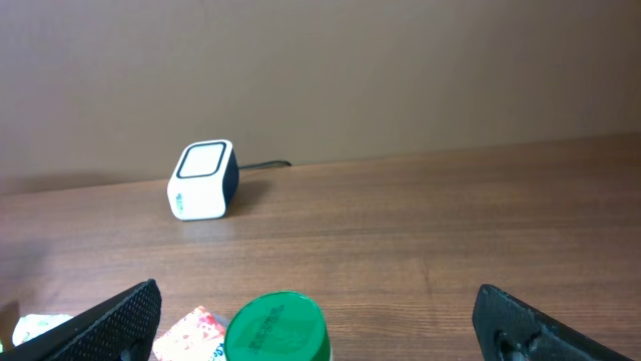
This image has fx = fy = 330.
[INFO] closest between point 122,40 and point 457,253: point 457,253
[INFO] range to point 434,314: 0.297 m
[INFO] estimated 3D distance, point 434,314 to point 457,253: 0.094 m
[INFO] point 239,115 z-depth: 0.611 m
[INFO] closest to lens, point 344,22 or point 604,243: point 604,243
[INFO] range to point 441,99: 0.568 m
